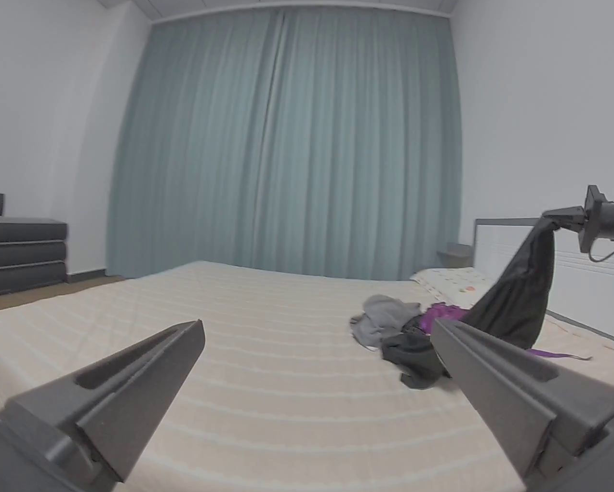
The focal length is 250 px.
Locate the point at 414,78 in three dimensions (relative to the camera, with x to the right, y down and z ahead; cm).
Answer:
(94.1, -143.2, 175.1)

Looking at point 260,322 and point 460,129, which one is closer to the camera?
point 260,322

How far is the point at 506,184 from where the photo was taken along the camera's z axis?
4.016ft

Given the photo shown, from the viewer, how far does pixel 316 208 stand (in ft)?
6.420

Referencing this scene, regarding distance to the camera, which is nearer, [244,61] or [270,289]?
[270,289]

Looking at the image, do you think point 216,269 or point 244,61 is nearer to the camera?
point 216,269

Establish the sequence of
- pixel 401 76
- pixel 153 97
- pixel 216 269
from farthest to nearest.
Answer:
1. pixel 153 97
2. pixel 401 76
3. pixel 216 269

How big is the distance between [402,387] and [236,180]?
1.890m

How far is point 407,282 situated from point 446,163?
1.062m

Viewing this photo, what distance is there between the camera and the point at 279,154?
6.371ft

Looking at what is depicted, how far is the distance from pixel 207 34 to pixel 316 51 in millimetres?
1217

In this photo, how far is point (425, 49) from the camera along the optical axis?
1699 mm

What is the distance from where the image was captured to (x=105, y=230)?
219.2 centimetres

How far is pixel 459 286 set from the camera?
1116 millimetres

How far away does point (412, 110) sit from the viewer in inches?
70.46

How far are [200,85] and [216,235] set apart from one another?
1.430 metres

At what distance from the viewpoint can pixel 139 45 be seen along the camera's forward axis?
6.228 ft

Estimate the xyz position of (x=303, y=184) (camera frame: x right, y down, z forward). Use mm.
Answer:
(-27, -492, 1947)

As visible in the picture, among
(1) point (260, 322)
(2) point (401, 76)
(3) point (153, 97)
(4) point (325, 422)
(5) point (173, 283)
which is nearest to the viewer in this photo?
(4) point (325, 422)

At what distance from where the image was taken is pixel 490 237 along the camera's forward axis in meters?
1.370

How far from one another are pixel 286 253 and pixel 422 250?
1.108m

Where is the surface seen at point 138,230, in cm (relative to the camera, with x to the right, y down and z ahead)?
(-163.4, -10.3, 216.9)

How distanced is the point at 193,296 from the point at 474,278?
1494 millimetres
